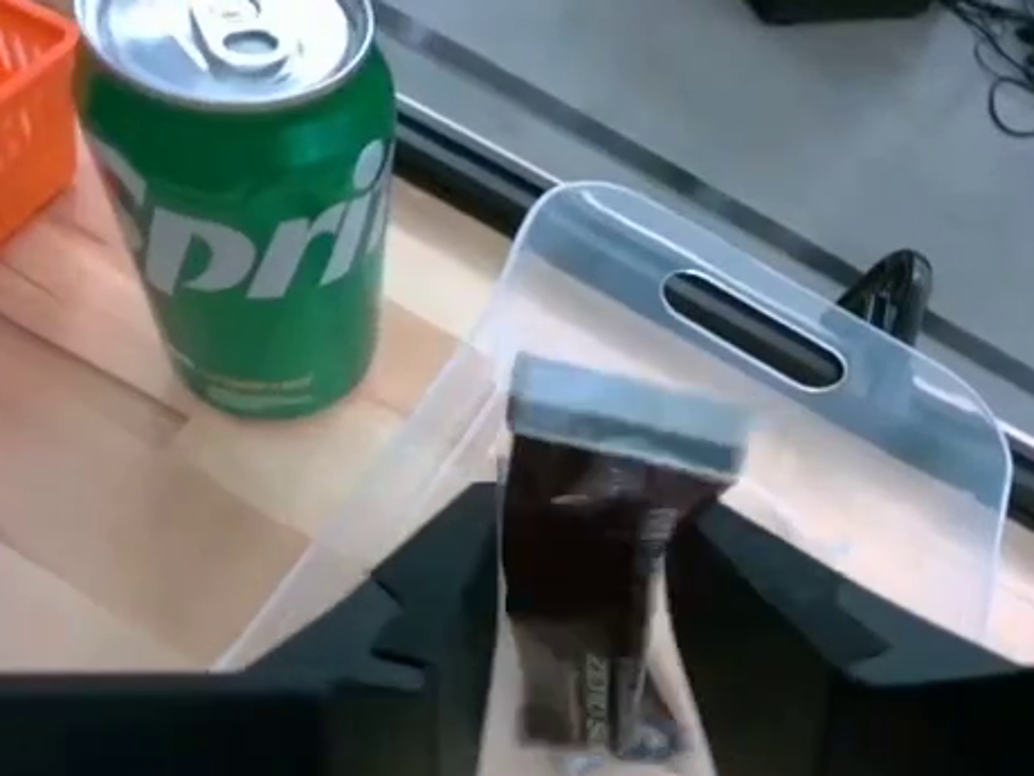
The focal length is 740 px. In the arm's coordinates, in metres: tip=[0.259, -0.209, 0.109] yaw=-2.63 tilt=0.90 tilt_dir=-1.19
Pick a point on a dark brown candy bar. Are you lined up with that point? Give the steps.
Dark brown candy bar: at (590, 565)
Spot straight below the gripper: (601, 527)
Offset right in the picture ≈ -0.004 m
Offset up in the picture ≈ -0.008 m
Picture right, in the arm's axes = (cos(yaw), sin(yaw)) = (cos(-2.63), sin(-2.63)) = (-0.872, -0.490)
Picture up, in the arm's axes = (-sin(yaw), cos(yaw)) = (0.490, -0.872)
Move = offset right × picture right + offset up × picture up = -0.004 × (-0.872, -0.490) + (-0.008) × (0.490, -0.872) = (0.000, 0.009) m
New position = tip + move = (0.259, -0.209) + (0.000, 0.009) = (0.259, -0.200) m
Length of the move = √(0.000² + 0.009²) = 0.009 m
Lined up (within 0.02 m)? 0.009 < 0.02, so yes
